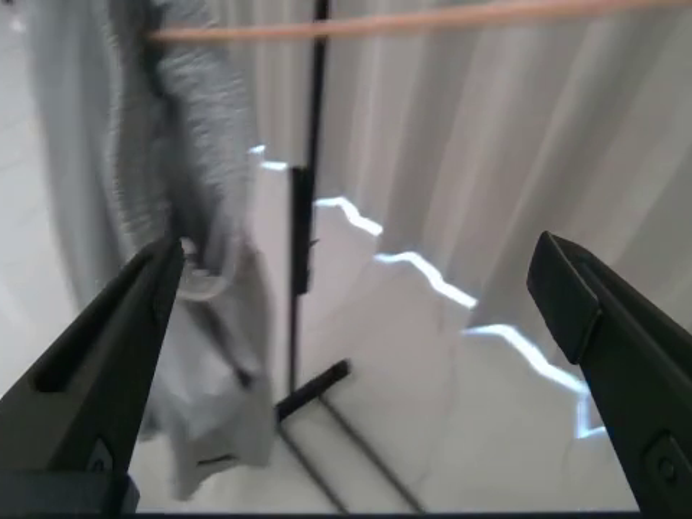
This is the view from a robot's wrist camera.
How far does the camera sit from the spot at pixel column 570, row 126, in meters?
Depth: 1.050 meters.
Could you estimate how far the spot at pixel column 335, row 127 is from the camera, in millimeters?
Around 1683 millimeters.
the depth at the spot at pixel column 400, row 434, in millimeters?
I'd say 1228 millimeters.
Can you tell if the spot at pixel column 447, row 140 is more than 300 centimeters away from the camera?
no
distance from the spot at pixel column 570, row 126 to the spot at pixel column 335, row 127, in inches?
Estimated: 33.5 inches.
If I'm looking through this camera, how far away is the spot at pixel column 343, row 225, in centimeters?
I'd estimate 179.6 centimeters.
